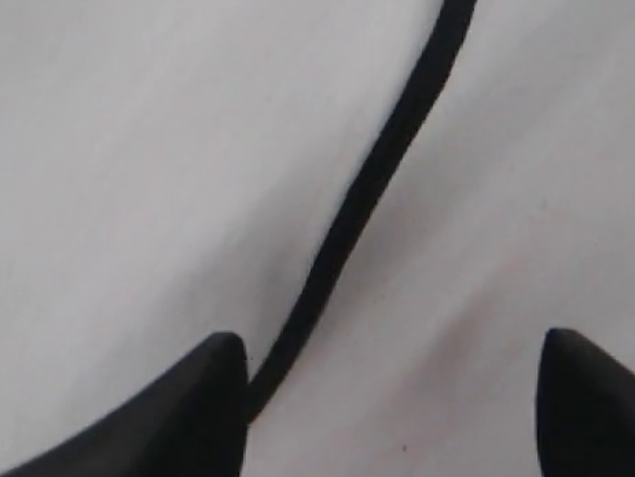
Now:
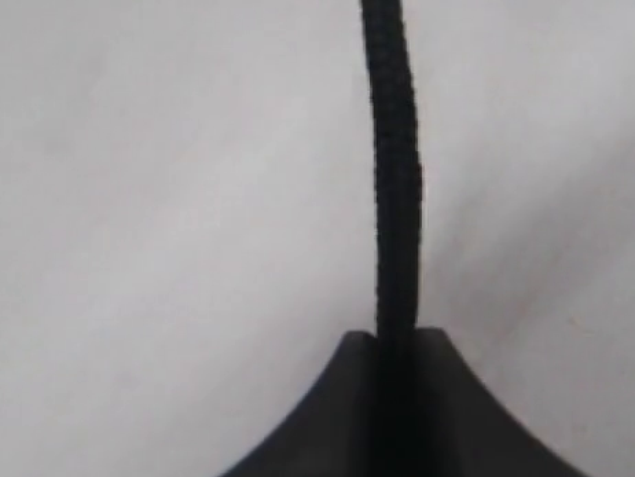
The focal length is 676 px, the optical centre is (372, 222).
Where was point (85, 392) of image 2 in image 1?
out of view
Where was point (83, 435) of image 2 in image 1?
out of view
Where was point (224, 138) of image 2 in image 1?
[5, 52]
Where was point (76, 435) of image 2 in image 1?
out of view
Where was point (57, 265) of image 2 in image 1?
out of view
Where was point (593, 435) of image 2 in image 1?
[391, 291]
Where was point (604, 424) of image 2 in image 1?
[399, 280]
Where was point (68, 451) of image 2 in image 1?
out of view
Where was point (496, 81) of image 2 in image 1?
out of view
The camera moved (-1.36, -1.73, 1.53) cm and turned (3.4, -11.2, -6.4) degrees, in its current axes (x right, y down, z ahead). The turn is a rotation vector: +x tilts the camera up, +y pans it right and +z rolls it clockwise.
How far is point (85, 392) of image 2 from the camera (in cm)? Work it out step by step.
In image 1: out of view, so can't triangulate
Depth by eye ≈ 17.1 cm
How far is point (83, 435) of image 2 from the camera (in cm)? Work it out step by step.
In image 1: out of view, so can't triangulate
Depth by eye ≈ 17.2 cm
